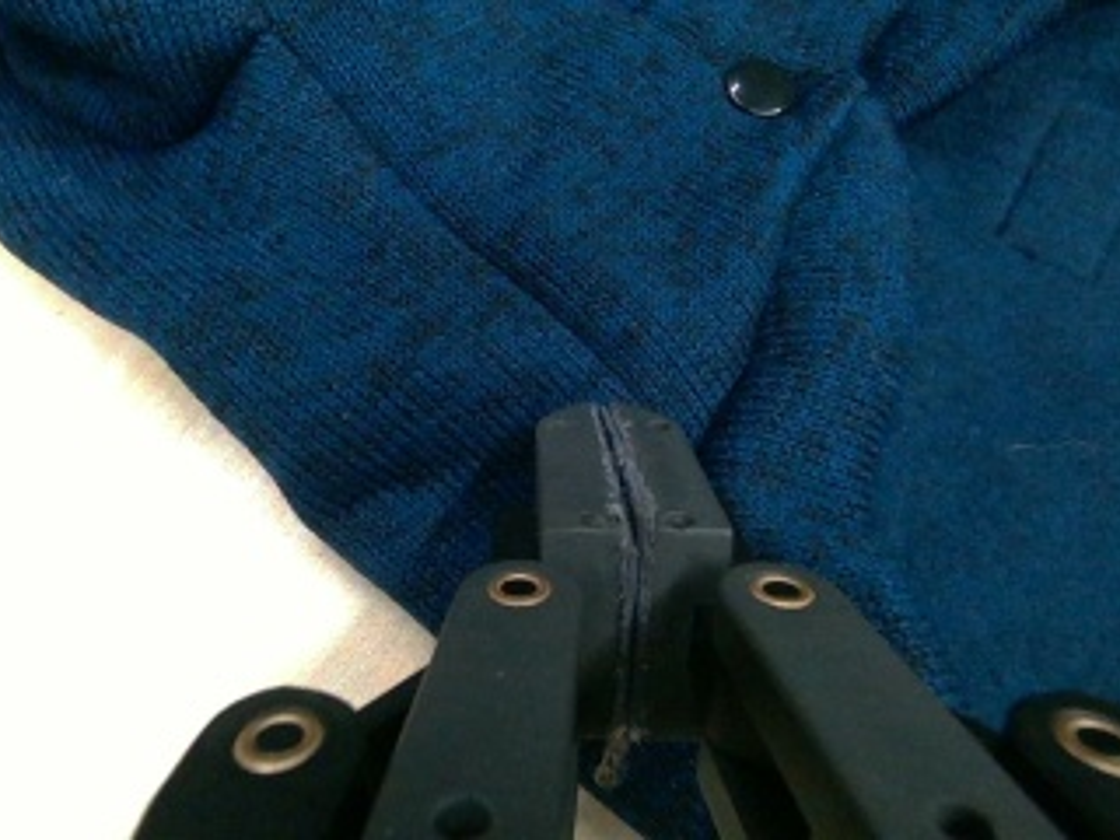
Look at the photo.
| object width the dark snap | 13 mm |
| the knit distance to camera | 118 mm |
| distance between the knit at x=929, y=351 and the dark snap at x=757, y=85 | 55 mm |
